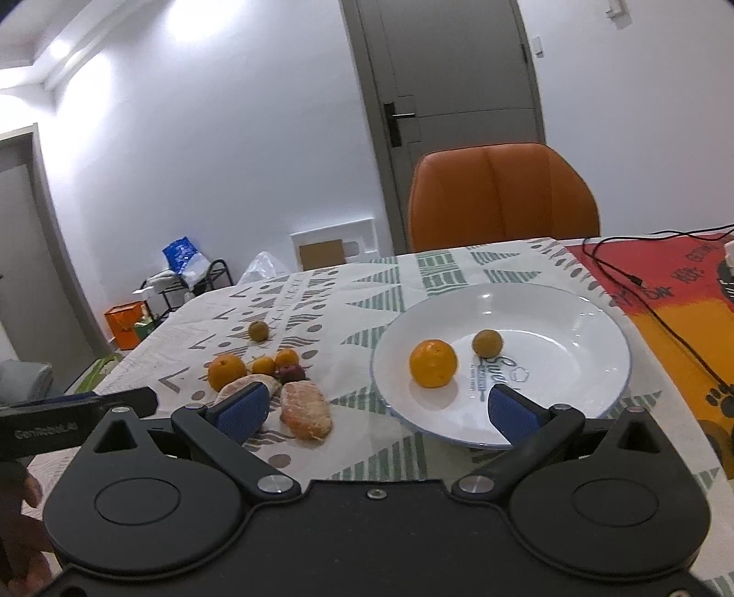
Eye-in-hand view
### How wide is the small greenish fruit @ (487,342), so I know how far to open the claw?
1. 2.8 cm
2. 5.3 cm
1. 2.8 cm

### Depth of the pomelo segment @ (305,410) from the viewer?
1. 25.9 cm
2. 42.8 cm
1. 25.9 cm

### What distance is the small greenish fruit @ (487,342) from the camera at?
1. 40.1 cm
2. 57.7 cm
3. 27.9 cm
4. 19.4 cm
3. 27.9 cm

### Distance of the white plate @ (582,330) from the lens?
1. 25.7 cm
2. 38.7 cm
1. 25.7 cm

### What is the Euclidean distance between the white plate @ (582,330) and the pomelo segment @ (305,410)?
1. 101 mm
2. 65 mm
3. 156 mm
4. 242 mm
4. 242 mm

